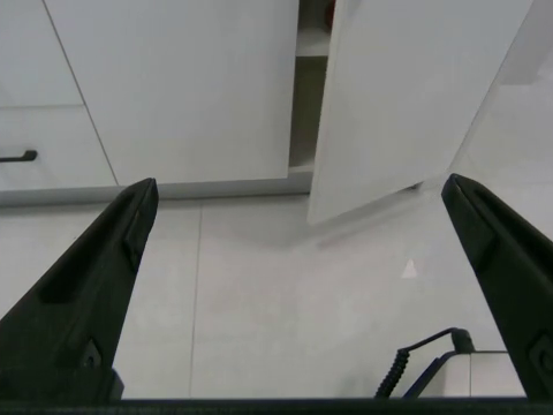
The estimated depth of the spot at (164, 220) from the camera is 924 mm.
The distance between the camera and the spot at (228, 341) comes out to 732 mm.
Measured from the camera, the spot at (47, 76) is 666 mm away.
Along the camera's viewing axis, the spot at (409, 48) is 632 mm out.
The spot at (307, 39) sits 707 mm from the camera.
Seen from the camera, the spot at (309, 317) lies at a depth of 768 mm.
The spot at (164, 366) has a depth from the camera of 702 mm.
